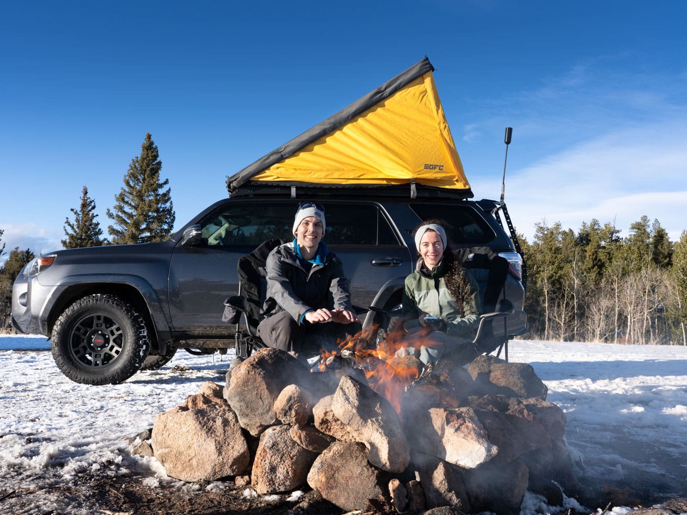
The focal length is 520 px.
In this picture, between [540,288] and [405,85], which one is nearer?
[405,85]

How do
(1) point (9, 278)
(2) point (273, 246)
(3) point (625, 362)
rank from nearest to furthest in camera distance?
(2) point (273, 246), (3) point (625, 362), (1) point (9, 278)

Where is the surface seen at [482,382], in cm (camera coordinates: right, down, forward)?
(82, 74, 305)

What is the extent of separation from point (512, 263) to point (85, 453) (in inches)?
150

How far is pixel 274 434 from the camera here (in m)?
2.47

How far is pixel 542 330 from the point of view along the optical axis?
38.5 metres

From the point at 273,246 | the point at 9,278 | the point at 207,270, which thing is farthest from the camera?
the point at 9,278

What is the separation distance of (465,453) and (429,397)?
36 centimetres

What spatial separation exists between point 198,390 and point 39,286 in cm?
182

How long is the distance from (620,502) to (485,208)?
3.30 m

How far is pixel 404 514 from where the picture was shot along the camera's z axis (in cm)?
217

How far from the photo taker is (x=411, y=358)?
2892mm

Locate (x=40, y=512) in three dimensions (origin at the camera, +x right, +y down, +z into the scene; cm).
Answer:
(-125, 105, 212)

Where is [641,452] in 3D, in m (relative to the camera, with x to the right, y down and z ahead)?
(1.83, 1.20, 3.18)

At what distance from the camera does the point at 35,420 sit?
3545 mm

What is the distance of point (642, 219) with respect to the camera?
147ft

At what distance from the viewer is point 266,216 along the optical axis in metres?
5.19

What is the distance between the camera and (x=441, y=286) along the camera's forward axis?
3703 millimetres

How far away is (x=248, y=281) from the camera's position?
4.01 meters

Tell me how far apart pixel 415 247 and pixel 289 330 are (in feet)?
6.78

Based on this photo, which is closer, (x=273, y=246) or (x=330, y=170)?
(x=273, y=246)

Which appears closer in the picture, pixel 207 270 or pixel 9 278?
pixel 207 270

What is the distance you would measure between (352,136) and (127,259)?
2.54 meters
